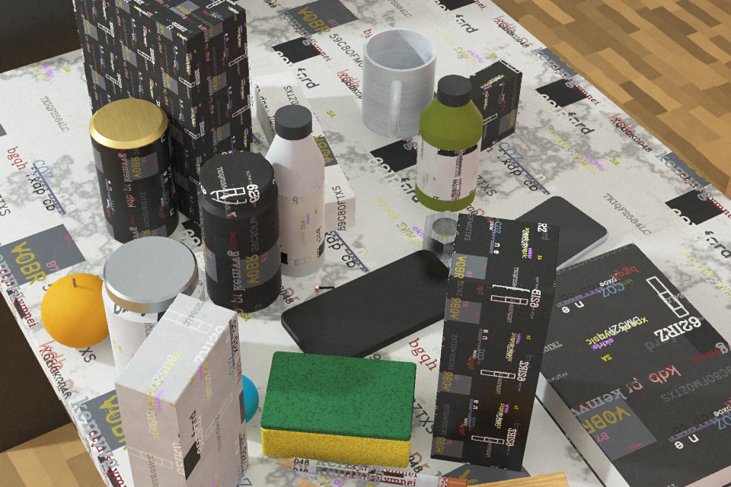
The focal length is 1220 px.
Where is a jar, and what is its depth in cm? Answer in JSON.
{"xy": [240, 230], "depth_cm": 96.4}
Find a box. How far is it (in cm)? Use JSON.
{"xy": [493, 339], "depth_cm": 83.1}
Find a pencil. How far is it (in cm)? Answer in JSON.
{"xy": [368, 473], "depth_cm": 91.4}
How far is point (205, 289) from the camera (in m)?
1.06
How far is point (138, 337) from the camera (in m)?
0.91
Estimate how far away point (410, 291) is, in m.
1.05
